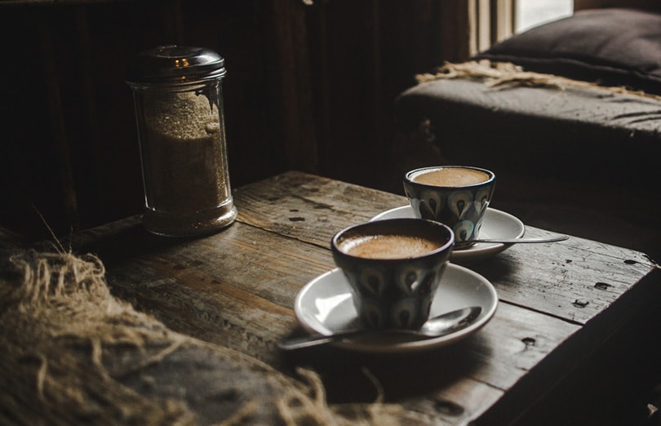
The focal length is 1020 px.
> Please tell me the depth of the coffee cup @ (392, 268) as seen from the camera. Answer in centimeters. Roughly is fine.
63 cm
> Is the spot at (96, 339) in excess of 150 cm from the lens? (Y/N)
N
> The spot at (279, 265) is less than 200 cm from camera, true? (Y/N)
Y
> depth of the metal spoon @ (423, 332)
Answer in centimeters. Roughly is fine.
63 cm
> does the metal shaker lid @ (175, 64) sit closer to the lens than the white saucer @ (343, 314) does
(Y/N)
N
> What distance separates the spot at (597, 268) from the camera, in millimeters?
755 mm
